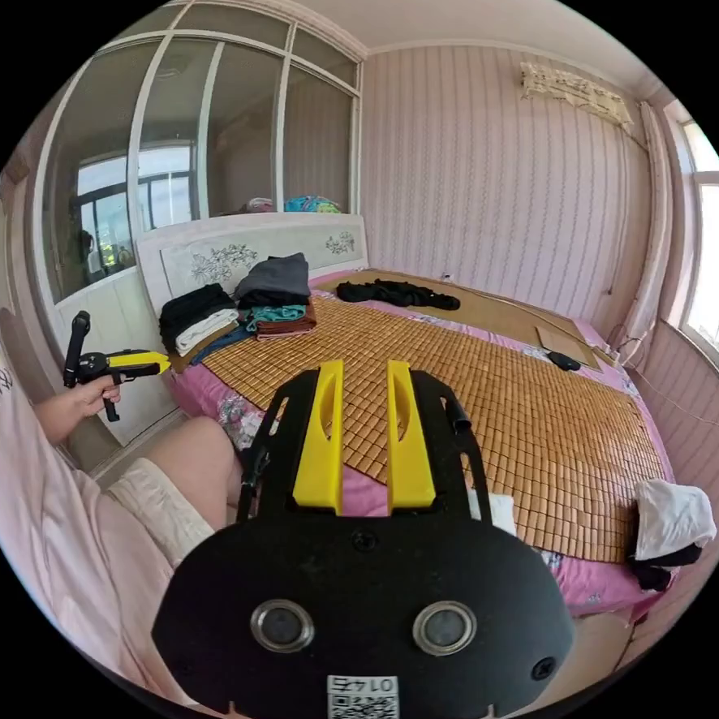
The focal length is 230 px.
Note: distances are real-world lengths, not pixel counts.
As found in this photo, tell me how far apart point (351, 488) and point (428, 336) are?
71.9cm

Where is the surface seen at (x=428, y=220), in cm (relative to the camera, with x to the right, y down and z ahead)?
(58.2, -117.9, 166.2)

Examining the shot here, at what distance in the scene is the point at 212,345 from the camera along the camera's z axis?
30.51 inches

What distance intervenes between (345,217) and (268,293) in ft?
4.483

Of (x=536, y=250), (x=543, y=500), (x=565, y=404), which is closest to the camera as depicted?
(x=543, y=500)

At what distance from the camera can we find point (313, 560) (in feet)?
0.128

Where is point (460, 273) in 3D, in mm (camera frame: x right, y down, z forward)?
(860, -739, 1744)

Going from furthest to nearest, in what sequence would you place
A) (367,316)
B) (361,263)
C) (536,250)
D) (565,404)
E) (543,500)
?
(361,263)
(536,250)
(367,316)
(565,404)
(543,500)

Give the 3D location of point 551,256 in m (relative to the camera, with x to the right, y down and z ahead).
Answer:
(1.468, -0.794, 1.257)

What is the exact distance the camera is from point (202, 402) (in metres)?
0.591

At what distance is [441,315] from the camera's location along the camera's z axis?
116.0cm

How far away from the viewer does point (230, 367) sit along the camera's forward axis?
0.710m

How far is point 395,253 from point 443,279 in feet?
1.666

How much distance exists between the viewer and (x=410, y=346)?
0.855 meters

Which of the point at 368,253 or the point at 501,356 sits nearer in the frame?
the point at 501,356

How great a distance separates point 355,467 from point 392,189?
6.999ft

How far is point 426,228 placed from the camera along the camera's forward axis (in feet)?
5.604

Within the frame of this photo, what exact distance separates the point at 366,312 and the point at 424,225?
3.909 feet

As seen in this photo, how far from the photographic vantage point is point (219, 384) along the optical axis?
63.2 cm

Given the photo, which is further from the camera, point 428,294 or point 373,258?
point 373,258

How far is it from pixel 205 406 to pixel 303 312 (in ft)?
1.637

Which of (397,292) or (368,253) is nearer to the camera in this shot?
(397,292)

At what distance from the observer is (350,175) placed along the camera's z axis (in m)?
1.698
